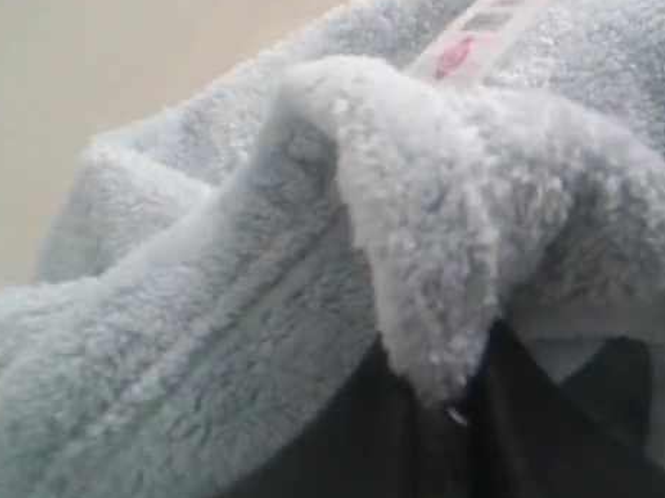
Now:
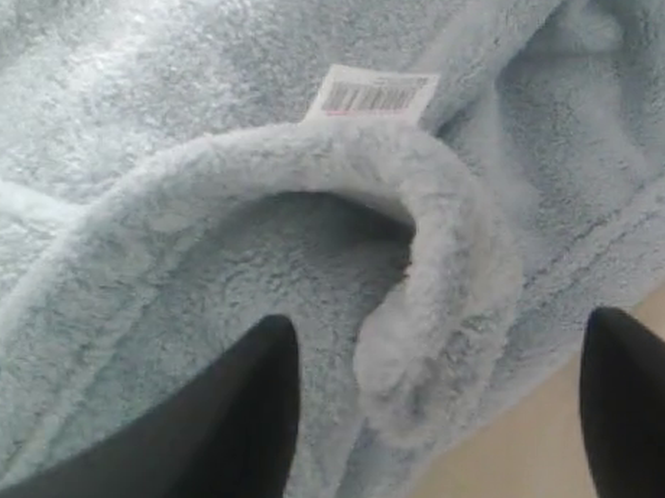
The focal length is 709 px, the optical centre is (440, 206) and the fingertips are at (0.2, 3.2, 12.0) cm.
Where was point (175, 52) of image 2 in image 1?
[595, 79]
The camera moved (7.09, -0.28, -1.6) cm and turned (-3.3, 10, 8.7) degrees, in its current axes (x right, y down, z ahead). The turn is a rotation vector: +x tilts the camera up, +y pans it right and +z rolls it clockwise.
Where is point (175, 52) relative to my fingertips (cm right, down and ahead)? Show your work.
Match in image 1: (595, 79)
Lens distortion: small
Corrected for the turn = (595, 79) rotated by (3.3, -10, -8.7) degrees = (447, 27)
Parallax in x = 447 - 175 = 272 px
Pixels from centre = 447 - 440 = 7 px
Depth = (focal length * move right - pixels from centre * move ahead) / parallax = (709 * 7.09 - 7 * (-1.6)) / 272 = (5026.81 - (-11.2)) / 272 = 5038.01 / 272 = 18.5 cm
Right of the camera = (x - centre x) * depth / focal length = (175 - 440) * 18.5 / 709 = -6.9 cm
Down from the camera = (y - centre y) * depth / focal length = (52 - 206) * 18.5 / 709 = -4.0 cm
From the fingertips = (right, down, depth) - fingertips = (-6.9, -4.0, 18.5) - (0.2, 3.2, 12.0) = (-7.1, -7.2, 6.5) cm
Between the fingers? no
